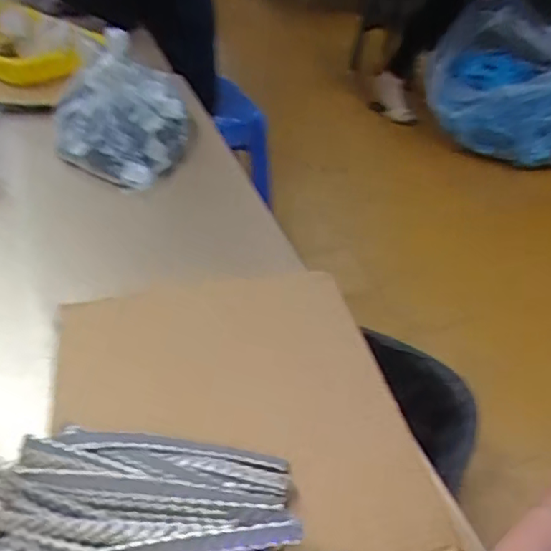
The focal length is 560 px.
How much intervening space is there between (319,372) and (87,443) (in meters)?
0.20

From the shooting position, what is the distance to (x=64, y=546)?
0.33m

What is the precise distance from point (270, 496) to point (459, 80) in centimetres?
247.0

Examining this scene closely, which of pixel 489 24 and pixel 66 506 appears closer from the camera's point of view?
pixel 66 506

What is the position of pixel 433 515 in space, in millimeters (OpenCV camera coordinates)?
(109, 166, 389)

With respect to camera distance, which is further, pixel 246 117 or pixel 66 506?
pixel 246 117

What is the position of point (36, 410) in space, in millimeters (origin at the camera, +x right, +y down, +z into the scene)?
(-219, 124, 518)

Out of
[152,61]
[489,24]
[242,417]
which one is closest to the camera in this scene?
[242,417]

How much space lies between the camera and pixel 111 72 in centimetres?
68.0

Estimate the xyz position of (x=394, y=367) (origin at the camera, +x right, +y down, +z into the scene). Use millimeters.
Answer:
(204, 158, 970)

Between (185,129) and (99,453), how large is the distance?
458 mm

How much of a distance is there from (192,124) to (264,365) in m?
0.40

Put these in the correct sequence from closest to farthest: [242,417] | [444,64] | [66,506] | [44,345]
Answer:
[66,506] < [242,417] < [44,345] < [444,64]

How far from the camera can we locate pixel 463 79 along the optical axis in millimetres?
2505

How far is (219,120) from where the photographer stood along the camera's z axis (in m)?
1.52

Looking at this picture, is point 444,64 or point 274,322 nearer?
point 274,322

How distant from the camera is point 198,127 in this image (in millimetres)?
760

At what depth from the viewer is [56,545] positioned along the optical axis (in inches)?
12.99

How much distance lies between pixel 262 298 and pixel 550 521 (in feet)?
0.95

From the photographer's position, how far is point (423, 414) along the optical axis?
3.089 feet

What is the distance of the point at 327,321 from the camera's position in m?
0.51

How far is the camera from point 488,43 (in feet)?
8.36
